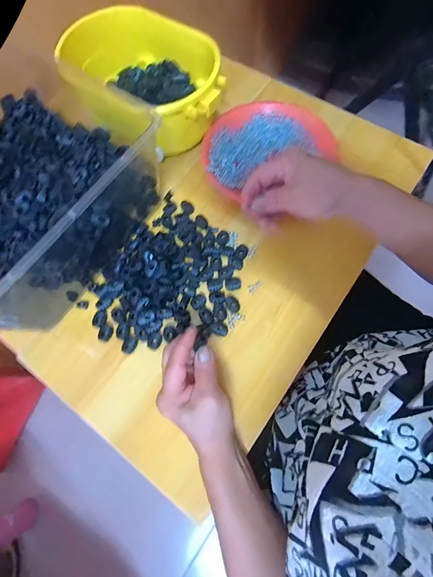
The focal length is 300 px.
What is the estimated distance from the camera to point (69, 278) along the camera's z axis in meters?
0.413

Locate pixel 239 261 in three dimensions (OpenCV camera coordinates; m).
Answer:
(0.030, -0.036, 0.412)

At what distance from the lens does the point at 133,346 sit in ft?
1.262

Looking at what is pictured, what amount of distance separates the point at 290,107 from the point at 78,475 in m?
0.966

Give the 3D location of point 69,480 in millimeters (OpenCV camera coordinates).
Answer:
(-377, 493, 787)

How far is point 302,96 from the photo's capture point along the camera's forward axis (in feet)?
1.706

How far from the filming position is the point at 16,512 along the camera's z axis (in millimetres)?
791

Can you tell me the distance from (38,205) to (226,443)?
33.9cm

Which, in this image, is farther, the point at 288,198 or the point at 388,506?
the point at 288,198

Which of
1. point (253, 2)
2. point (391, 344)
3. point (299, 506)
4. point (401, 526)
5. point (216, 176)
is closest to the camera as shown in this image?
point (401, 526)

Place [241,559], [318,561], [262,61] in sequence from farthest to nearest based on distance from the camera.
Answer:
[262,61] > [241,559] > [318,561]

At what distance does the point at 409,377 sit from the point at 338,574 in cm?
13.4

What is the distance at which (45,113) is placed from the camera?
0.438 m

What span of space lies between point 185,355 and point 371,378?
165 millimetres

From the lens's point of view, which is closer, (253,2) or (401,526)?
(401,526)

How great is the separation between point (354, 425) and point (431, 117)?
1.330 metres

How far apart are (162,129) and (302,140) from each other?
212mm

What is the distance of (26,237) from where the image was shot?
14.03 inches

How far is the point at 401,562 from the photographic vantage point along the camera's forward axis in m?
0.168

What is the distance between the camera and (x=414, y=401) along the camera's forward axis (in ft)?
0.700

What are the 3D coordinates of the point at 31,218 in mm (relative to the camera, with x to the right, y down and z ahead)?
(-218, -82, 356)

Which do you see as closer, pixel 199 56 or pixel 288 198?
pixel 288 198

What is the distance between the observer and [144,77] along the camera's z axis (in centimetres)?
48.4
